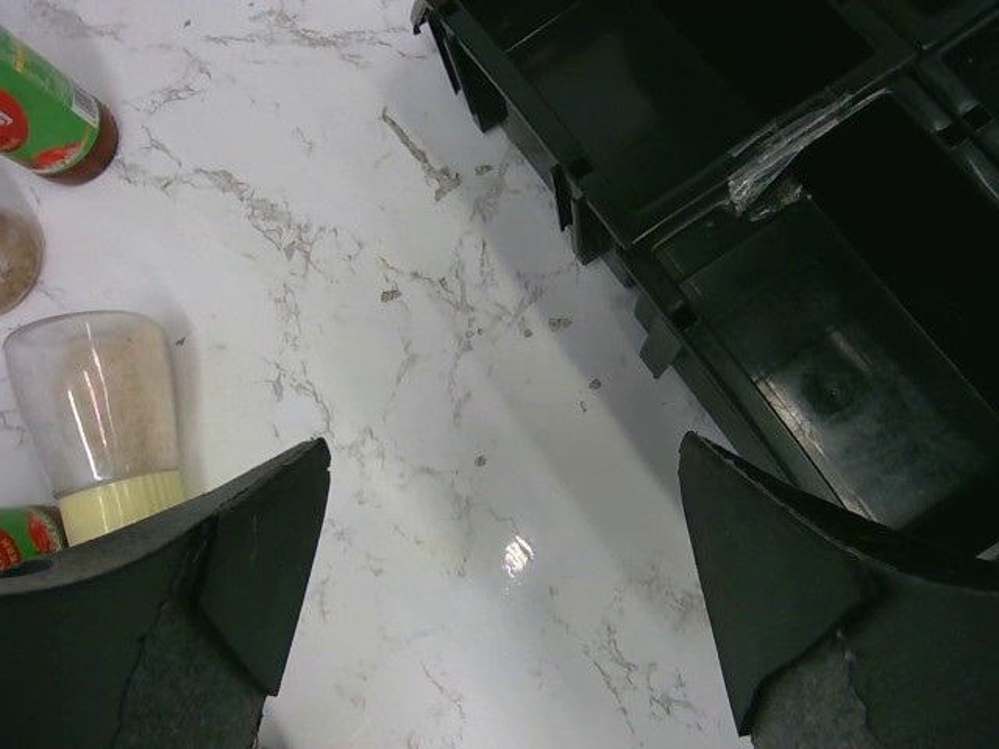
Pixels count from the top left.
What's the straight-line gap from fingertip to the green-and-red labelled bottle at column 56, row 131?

around 31.1 cm

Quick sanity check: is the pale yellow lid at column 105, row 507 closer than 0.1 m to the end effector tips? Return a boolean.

false

